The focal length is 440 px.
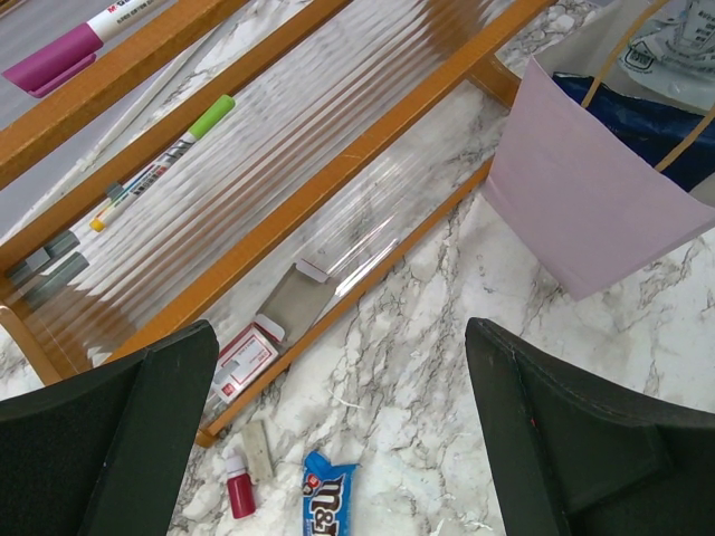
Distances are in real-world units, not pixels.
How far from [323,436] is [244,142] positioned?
1.131ft

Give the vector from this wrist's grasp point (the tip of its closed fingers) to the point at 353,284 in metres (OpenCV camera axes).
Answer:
(-0.001, -0.008, 0.306)

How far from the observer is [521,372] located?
0.331ft

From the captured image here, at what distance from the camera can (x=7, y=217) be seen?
19.48 inches

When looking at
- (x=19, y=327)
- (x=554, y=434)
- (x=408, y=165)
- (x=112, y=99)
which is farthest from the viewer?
(x=408, y=165)

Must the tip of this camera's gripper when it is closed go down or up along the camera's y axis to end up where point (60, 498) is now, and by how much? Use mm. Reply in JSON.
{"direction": "down", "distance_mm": 19}

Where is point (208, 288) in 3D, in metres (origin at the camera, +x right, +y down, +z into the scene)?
(-0.104, 0.010, 0.297)

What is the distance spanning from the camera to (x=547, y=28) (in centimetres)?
53.6

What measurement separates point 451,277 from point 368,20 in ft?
1.177

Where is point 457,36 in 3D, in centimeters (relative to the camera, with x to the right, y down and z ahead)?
(10.7, -26.5, 48.5)

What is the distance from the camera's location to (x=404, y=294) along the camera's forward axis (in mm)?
449

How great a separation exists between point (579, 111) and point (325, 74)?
36.0 cm

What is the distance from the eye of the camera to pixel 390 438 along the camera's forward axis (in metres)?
0.409

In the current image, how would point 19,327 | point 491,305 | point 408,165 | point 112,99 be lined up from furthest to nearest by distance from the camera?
point 408,165, point 491,305, point 19,327, point 112,99

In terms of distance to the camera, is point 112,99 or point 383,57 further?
point 383,57

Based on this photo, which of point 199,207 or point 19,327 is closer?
point 19,327

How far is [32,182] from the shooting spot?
1.640ft

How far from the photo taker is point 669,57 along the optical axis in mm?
279

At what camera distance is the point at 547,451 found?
0.087 meters

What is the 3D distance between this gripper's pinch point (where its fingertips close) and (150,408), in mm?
65

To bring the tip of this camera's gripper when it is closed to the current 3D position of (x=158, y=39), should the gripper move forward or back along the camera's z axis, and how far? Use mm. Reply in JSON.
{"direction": "forward", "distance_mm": 42}

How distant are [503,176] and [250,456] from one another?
0.348 metres

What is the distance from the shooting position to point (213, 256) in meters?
0.475

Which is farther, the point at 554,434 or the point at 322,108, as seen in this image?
the point at 322,108

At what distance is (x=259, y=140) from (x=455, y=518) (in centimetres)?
44.9

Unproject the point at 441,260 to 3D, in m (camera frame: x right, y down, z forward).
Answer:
(0.084, -0.014, 0.457)

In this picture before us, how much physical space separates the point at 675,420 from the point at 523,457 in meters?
0.045
